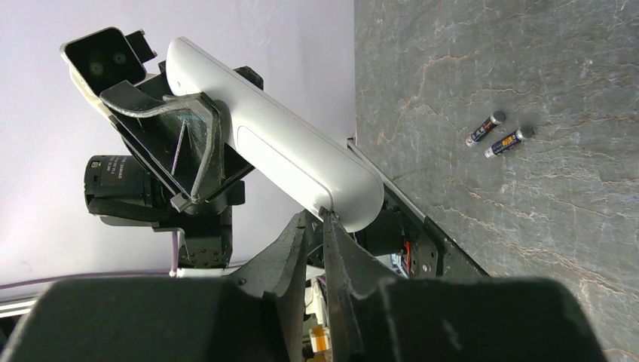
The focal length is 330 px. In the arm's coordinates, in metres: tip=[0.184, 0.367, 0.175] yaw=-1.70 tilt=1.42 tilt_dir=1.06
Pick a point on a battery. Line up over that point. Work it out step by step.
Battery: pixel (496, 120)
Spot straight below the gripper: (618, 187)
Error right in the image ~ -0.092 m
Error up in the image ~ 0.008 m
Image right, in the arm's axes = (cos(yaw), sin(yaw)) = (cos(-1.70), sin(-1.70)) = (-0.129, -0.992)
Image up, in the arm's axes = (-sin(yaw), cos(yaw)) = (0.992, -0.129)
Move = error right * image right + error up * image up = -0.092 * (-0.129, -0.992) + 0.008 * (0.992, -0.129) = (0.020, 0.090) m
Target = tip + move = (0.184, 0.367) + (0.020, 0.090) = (0.204, 0.457) m
Length of the move = sqrt(0.020**2 + 0.090**2) = 0.092 m
Lined up before moving (within 0.02 m)? 0.092 >= 0.02, so no
